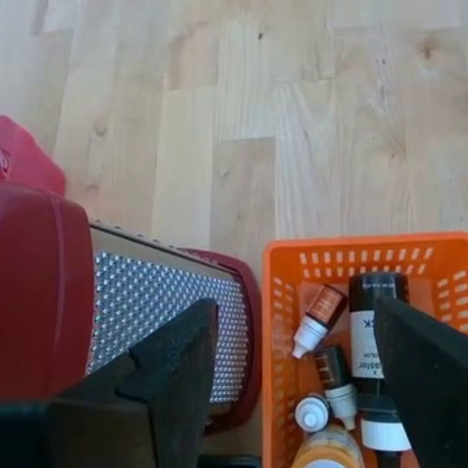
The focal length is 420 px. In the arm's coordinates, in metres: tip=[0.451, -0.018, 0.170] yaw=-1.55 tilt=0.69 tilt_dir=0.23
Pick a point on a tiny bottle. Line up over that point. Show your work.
Tiny bottle: pixel (312, 407)
Where the gripper would land: (316, 351)
Error right in the picture: about -0.003 m
Error up in the picture: about -0.030 m
Picture right, in the arm's axes = (cos(yaw), sin(yaw)) = (cos(-1.55), sin(-1.55)) = (0.021, -1.000)
Picture up, in the arm's axes = (-sin(yaw), cos(yaw)) = (1.000, 0.021)
Move = error right * picture right + error up * picture up = -0.003 * (0.021, -1.000) + (-0.030) * (1.000, 0.021) = (-0.030, 0.002) m
Goal = tip + move = (0.451, -0.018) + (-0.030, 0.002) = (0.421, -0.016) m
Length of the move = sqrt((-0.030)^2 + 0.002^2) = 0.030 m
Already lined up (within 0.02 m)? 0.030 >= 0.02, so no
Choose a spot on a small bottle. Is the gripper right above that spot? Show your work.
Small bottle: pixel (324, 311)
Where the gripper would land: (316, 351)
Error right in the picture: about 0.006 m
Error up in the picture: about 0.024 m
Picture right, in the arm's axes = (cos(yaw), sin(yaw)) = (cos(-1.55), sin(-1.55)) = (0.021, -1.000)
Picture up, in the arm's axes = (-sin(yaw), cos(yaw)) = (1.000, 0.021)
Move = error right * picture right + error up * picture up = 0.006 * (0.021, -1.000) + 0.024 * (1.000, 0.021) = (0.024, -0.005) m
Goal = tip + move = (0.451, -0.018) + (0.024, -0.005) = (0.475, -0.023) m
Length of the move = sqrt(0.024^2 + (-0.005)^2) = 0.025 m
Lined up (within 0.02 m)? 0.025 >= 0.02, so no
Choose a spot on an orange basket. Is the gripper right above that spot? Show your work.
Orange basket: pixel (437, 258)
Where the gripper would land: (316, 351)
Error right in the picture: about 0.071 m
Error up in the picture: about 0.050 m
Picture right, in the arm's axes = (cos(yaw), sin(yaw)) = (cos(-1.55), sin(-1.55)) = (0.021, -1.000)
Picture up, in the arm's axes = (-sin(yaw), cos(yaw)) = (1.000, 0.021)
Move = error right * picture right + error up * picture up = 0.071 * (0.021, -1.000) + 0.050 * (1.000, 0.021) = (0.051, -0.070) m
Goal = tip + move = (0.451, -0.018) + (0.051, -0.070) = (0.502, -0.088) m
Length of the move = sqrt(0.051^2 + (-0.070)^2) = 0.087 m
Lined up (within 0.02 m)? 0.087 >= 0.02, so no
